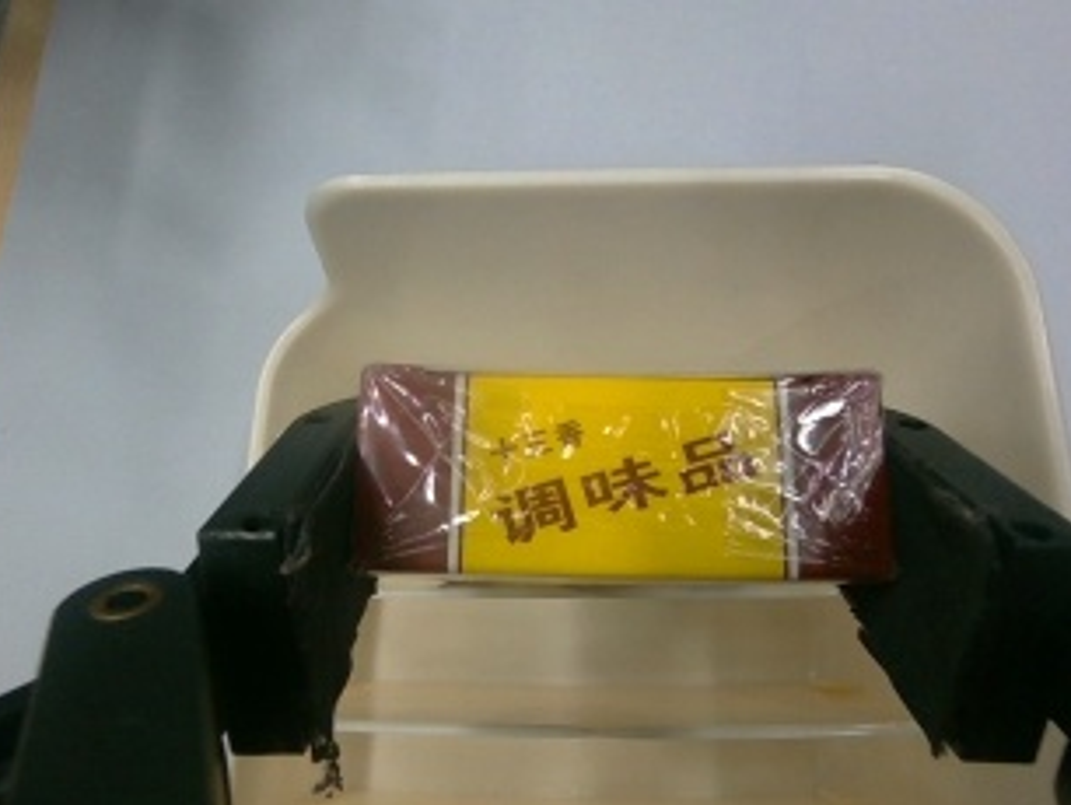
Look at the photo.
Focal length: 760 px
<question>How long is it, the red-and-yellow seasoning box at (540,477)?
A. 0.09 metres
B. 0.05 metres</question>
<answer>B</answer>
<question>Do you know how wide the red-and-yellow seasoning box at (540,477) is? Round it.</question>
<answer>0.02 metres</answer>
